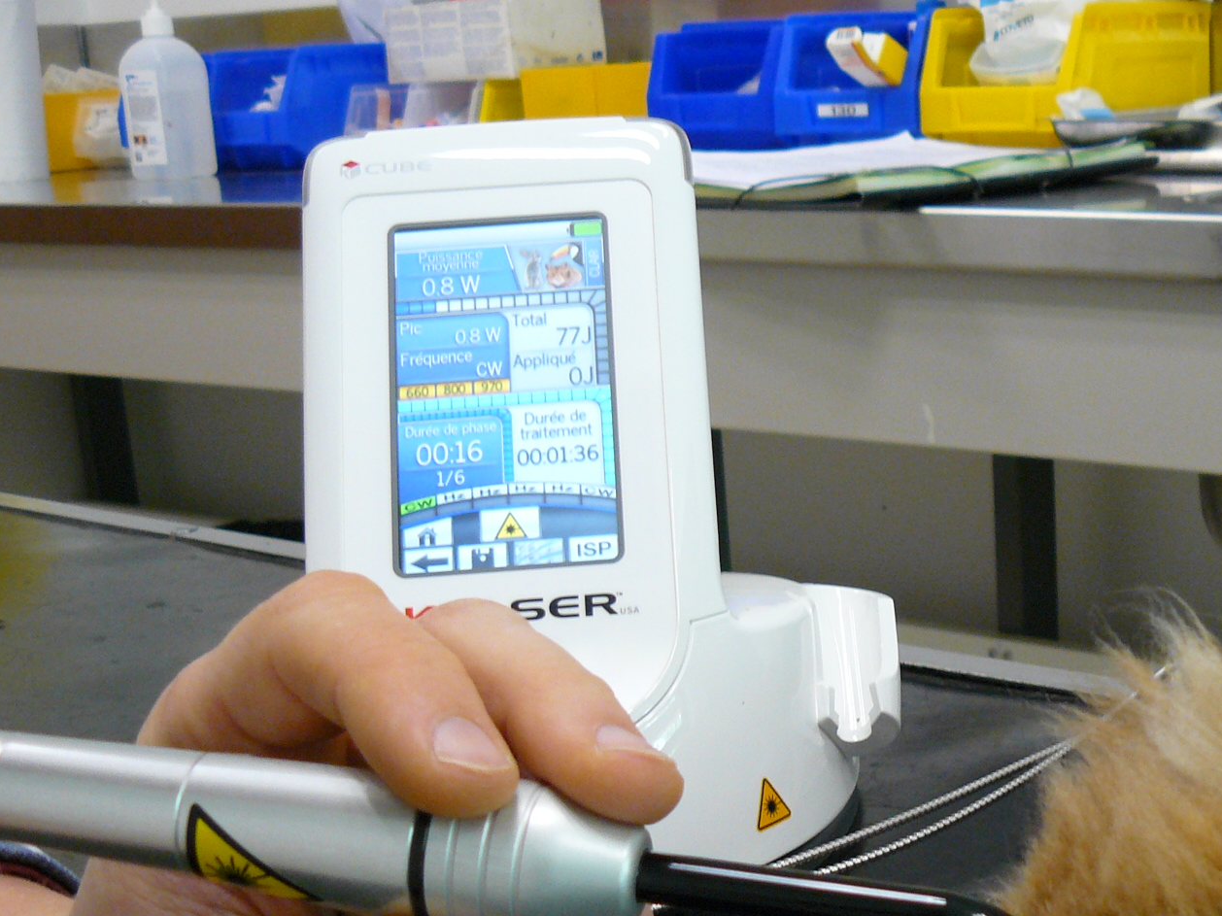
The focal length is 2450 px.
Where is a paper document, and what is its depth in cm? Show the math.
Position in the image: (833, 161)
Edge pixels: (695, 174), (1021, 153)
Span in pixels = √((1021 − 695)² + (174 − 153)²) = 327 px
Actual span ≈ 25.5 cm
Distance from the camera = focal length × actual span / span in pixels = 2450 × 25.5 / 327 = 191.1 cm
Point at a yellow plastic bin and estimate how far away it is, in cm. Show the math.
Position in the image: (585, 90)
Edge pixels: (522, 96), (649, 80)
Span in pixels = √((649 − 522)² + (96 − 80)²) = 128 px
Actual span ≈ 11.8 cm
Distance from the camera = focal length × actual span / span in pixels = 2450 × 11.8 / 128 = 225.9 cm
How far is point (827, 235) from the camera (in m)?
1.73
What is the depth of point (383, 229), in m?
1.21
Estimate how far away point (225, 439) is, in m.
3.05
